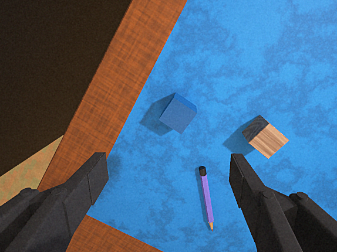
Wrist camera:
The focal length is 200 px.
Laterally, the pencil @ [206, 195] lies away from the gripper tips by 4.6cm right.
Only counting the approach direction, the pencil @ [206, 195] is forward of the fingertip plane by 12.1cm.
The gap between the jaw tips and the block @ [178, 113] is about 9.8cm.
